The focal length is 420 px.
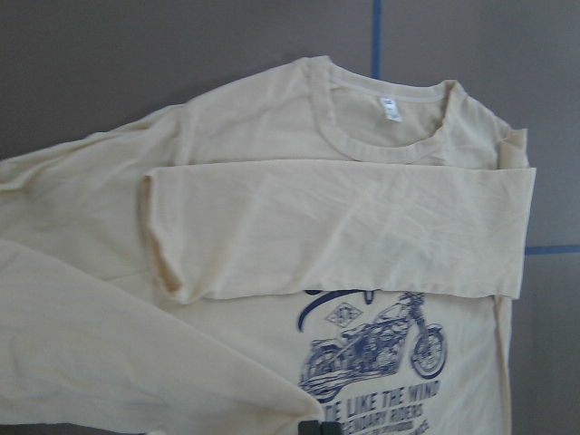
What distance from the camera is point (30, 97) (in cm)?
27.6

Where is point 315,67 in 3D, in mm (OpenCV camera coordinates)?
(22, -131, 361)

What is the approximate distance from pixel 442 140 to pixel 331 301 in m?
0.207

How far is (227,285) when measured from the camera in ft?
1.044

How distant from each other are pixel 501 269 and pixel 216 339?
0.319 m

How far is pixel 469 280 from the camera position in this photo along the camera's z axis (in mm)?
446

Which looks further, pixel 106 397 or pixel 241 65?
pixel 241 65

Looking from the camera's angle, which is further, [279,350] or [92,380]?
[279,350]

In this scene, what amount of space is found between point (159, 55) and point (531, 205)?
0.451 meters

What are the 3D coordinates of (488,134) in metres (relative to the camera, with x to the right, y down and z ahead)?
(0.223, -0.096, 0.474)

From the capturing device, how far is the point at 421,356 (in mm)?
427

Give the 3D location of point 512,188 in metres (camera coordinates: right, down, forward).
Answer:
(0.246, -0.035, 0.467)

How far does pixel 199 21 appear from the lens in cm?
32.9

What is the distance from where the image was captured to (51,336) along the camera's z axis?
0.688 ft

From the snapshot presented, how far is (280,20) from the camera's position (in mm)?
361

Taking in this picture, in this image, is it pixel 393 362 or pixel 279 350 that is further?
pixel 393 362

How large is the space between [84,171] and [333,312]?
0.230 metres

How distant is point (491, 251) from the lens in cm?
45.7

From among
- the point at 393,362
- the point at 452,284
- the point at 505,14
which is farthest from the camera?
the point at 505,14

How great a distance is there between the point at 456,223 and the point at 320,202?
165 millimetres

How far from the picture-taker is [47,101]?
28.1 centimetres

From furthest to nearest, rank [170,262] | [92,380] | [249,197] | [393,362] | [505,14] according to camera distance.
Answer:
[505,14]
[393,362]
[249,197]
[170,262]
[92,380]

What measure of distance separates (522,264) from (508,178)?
0.098 metres
